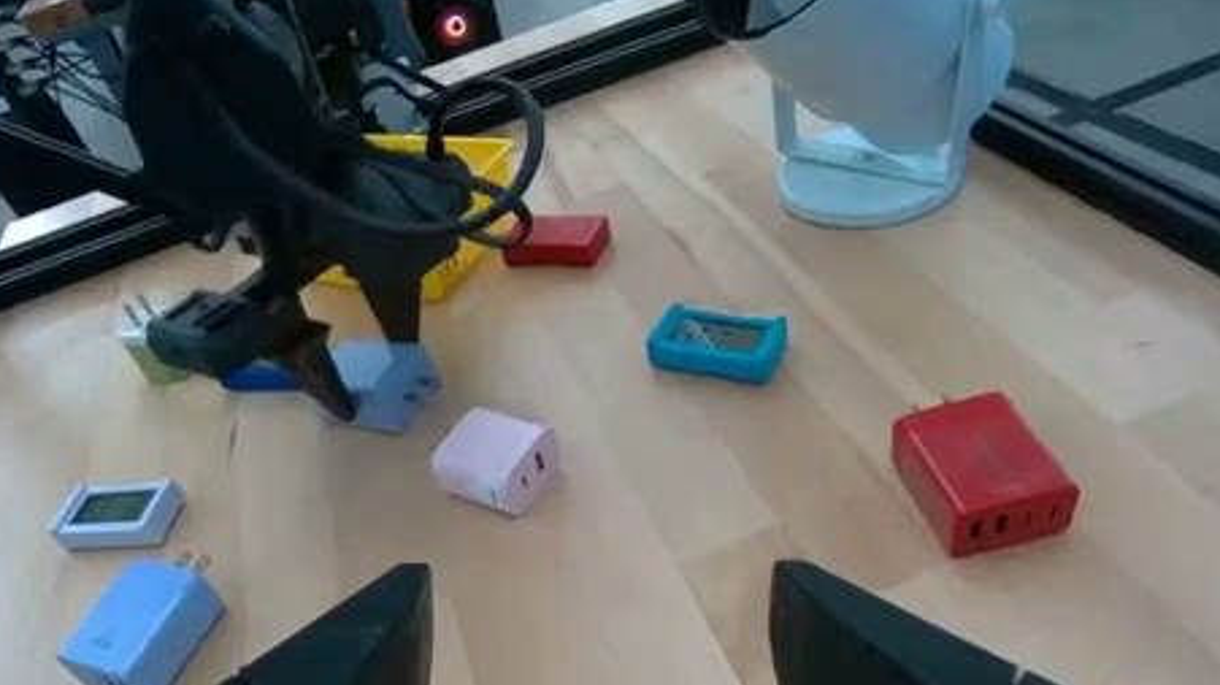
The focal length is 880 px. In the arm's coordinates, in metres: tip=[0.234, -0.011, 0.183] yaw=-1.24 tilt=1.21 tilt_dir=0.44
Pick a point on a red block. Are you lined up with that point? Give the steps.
Red block: pixel (983, 472)
Going straight down, the gripper lands: below the image
Offset right in the image ~ 0.117 m
Offset up in the image ~ 0.170 m
Image right, in the arm's axes = (cos(yaw), sin(yaw)) = (cos(-1.24), sin(-1.24)) = (0.325, -0.946)
Image up, in the arm's axes = (-sin(yaw), cos(yaw)) = (0.946, 0.325)
Move = offset right * image right + offset up * image up = 0.117 * (0.325, -0.946) + 0.170 * (0.946, 0.325) = (0.199, -0.055) m
Target = tip + move = (0.234, -0.011) + (0.199, -0.055) = (0.433, -0.066) m
Length of the move = sqrt(0.199**2 + (-0.055)**2) = 0.206 m
Lined up (within 0.02 m)? 0.206 >= 0.02, so no
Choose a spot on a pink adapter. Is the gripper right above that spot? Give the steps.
Pink adapter: pixel (496, 464)
Going straight down, the gripper lands: below the image
Offset right in the image ~ -0.074 m
Offset up in the image ~ 0.222 m
Image right, in the arm's axes = (cos(yaw), sin(yaw)) = (cos(-1.24), sin(-1.24)) = (0.325, -0.946)
Image up, in the arm's axes = (-sin(yaw), cos(yaw)) = (0.946, 0.325)
Move = offset right * image right + offset up * image up = -0.074 * (0.325, -0.946) + 0.222 * (0.946, 0.325) = (0.186, 0.142) m
Target = tip + move = (0.234, -0.011) + (0.186, 0.142) = (0.420, 0.131) m
Length of the move = sqrt(0.186**2 + 0.142**2) = 0.234 m
Lined up (within 0.02 m)? 0.234 >= 0.02, so no
